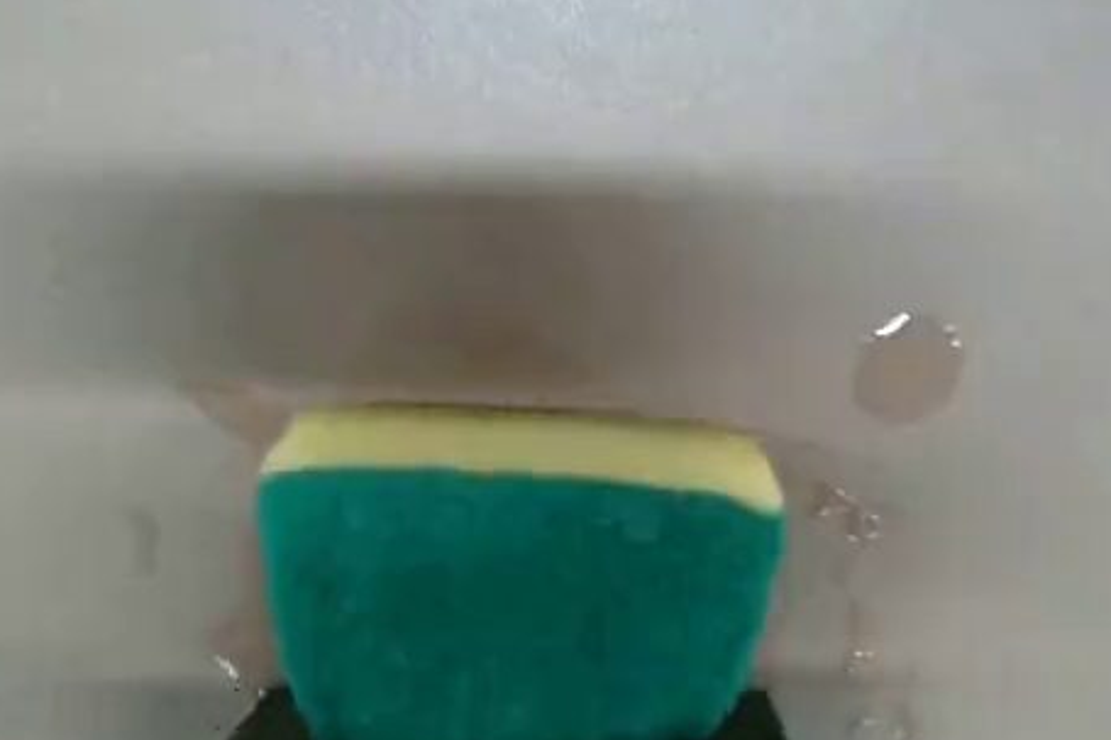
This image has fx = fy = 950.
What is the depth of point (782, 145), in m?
0.137
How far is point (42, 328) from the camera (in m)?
0.140
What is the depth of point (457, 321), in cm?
14.2
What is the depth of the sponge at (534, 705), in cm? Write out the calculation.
Real size: about 5.7 cm
Opposite edges: (299, 705), (731, 705)
Apparent size = 731 - 299 = 432 px
Distance = focal length * real size / apparent size = 950 * 5.7 / 432 = 12.5 cm
